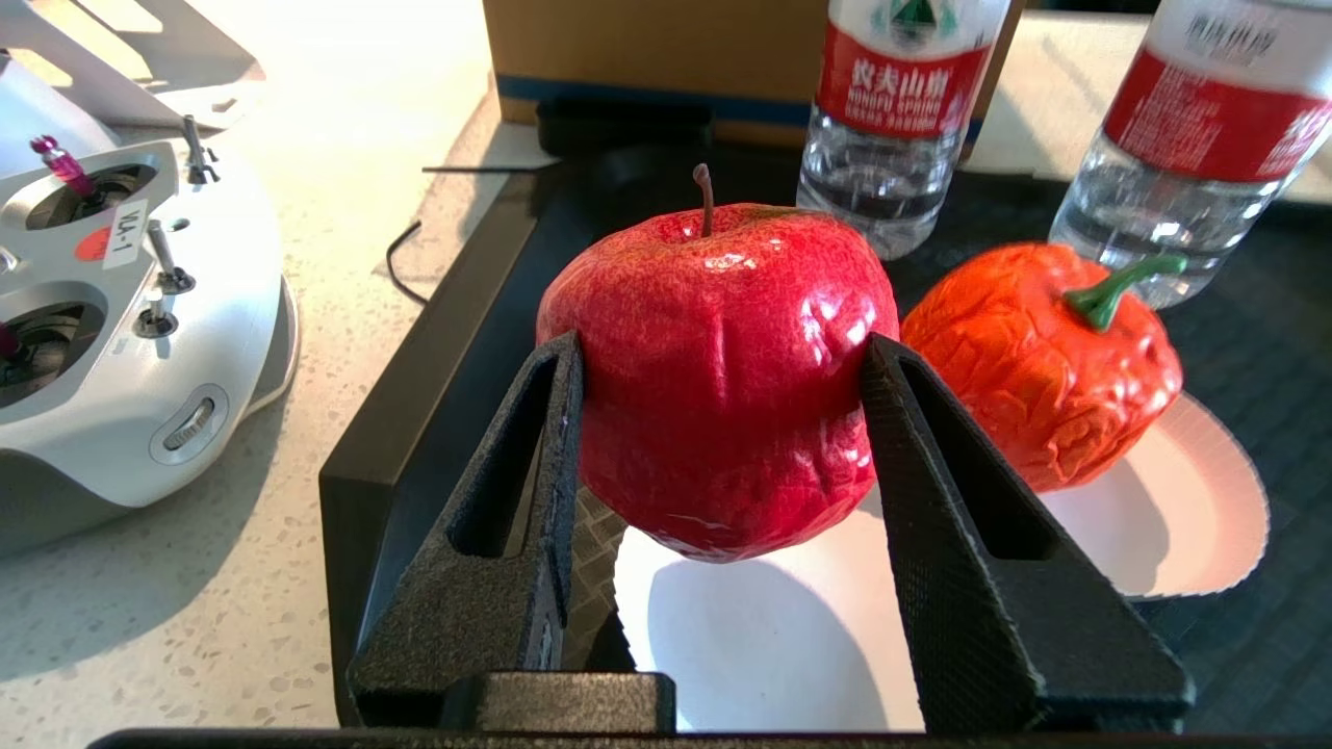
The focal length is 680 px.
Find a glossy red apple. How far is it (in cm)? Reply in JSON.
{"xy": [729, 436], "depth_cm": 9.9}
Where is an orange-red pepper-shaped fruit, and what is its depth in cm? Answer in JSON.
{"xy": [1040, 360], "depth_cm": 18.3}
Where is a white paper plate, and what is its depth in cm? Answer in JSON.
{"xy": [770, 625], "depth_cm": 18.8}
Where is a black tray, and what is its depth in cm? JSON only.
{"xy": [436, 342], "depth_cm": 23.4}
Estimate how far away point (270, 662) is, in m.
0.189
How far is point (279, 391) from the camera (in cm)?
25.1
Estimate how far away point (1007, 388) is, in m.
0.185
